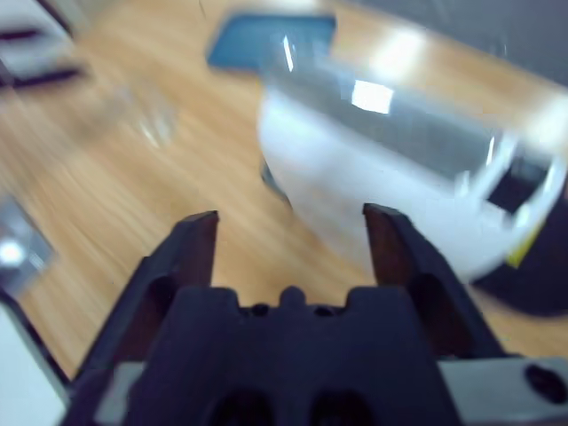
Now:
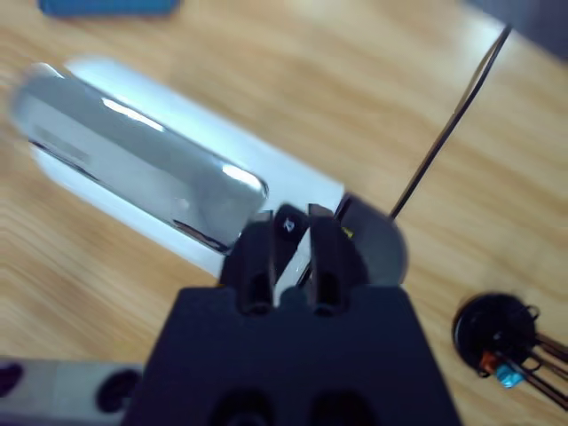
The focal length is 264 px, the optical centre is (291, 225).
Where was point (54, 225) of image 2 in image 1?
[164, 219]
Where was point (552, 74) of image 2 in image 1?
out of view
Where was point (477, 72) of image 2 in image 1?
out of view
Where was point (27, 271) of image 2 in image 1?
[121, 258]
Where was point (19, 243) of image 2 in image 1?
[124, 231]
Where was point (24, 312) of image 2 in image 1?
[101, 300]
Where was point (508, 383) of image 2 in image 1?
out of view
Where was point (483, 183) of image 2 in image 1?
out of view
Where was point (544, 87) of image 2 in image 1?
out of view
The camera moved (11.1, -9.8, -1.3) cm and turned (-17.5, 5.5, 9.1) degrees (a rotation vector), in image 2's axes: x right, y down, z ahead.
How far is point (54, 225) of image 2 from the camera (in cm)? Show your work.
Same point in image 1: (164, 219)
Lens distortion: small
Without the rotation = (164, 219) rotated by (17.5, -5.5, -9.1) degrees = (118, 158)
Shift in y = 158 − 225 = -67 px
Pixels from centre = 158 − 225 = -67 px
Depth = (focal length × move down − pixels from centre × move ahead) ÷ shift = (264 × (-9.8) − (-67) × (-1.3)) ÷ (-67) = (-2587.2 − 87.1) ÷ (-67) = -2674.3 ÷ (-67) = 39.9 cm
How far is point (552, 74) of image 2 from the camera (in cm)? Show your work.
Same point in image 1: out of view, so can't triangulate
Depth by eye ≈ 34.0 cm
